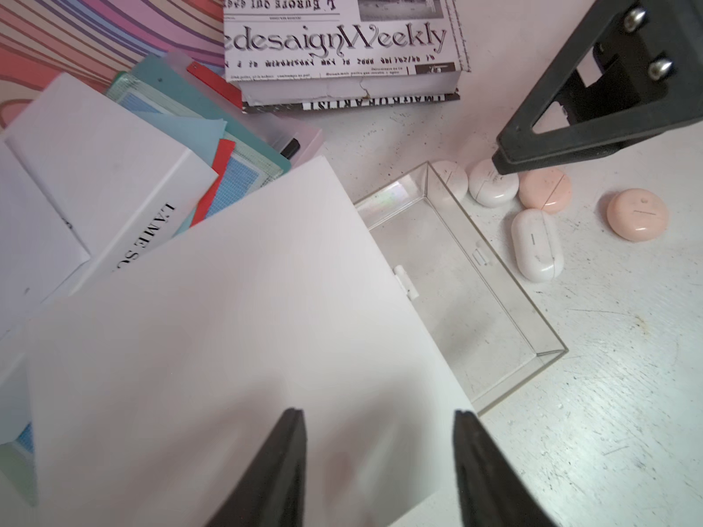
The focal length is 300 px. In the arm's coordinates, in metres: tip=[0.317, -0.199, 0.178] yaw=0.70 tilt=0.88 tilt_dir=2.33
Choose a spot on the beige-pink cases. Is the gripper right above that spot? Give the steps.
Beige-pink cases: pixel (637, 214)
Spot straight below the gripper: (399, 421)
Error right in the image ≈ 0.212 m
Error up in the image ≈ 0.149 m
Image right, in the arm's axes = (cos(yaw), sin(yaw)) = (cos(0.70), sin(0.70)) = (0.765, 0.644)
Image up, in the arm's axes = (-sin(yaw), cos(yaw)) = (-0.644, 0.765)
Move = error right * image right + error up * image up = 0.212 * (0.765, 0.644) + 0.149 * (-0.644, 0.765) = (0.066, 0.251) m
Goal = tip + move = (0.317, -0.199) + (0.066, 0.251) = (0.383, 0.052) m
Length of the move = sqrt(0.066^2 + 0.251^2) = 0.260 m
Lined up (within 0.02 m)? 0.260 >= 0.02, so no
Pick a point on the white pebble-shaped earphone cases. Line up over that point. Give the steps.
White pebble-shaped earphone cases: pixel (537, 245)
Spot straight below the gripper: (399, 421)
Error right in the image ≈ 0.118 m
Error up in the image ≈ 0.124 m
Image right, in the arm's axes = (cos(yaw), sin(yaw)) = (cos(0.70), sin(0.70)) = (0.765, 0.644)
Image up, in the arm's axes = (-sin(yaw), cos(yaw)) = (-0.644, 0.765)
Move = error right * image right + error up * image up = 0.118 * (0.765, 0.644) + 0.124 * (-0.644, 0.765) = (0.010, 0.171) m
Goal = tip + move = (0.317, -0.199) + (0.010, 0.171) = (0.327, -0.028) m
Length of the move = sqrt(0.010^2 + 0.171^2) = 0.171 m
Lined up before moving (within 0.02 m)? 0.171 >= 0.02, so no
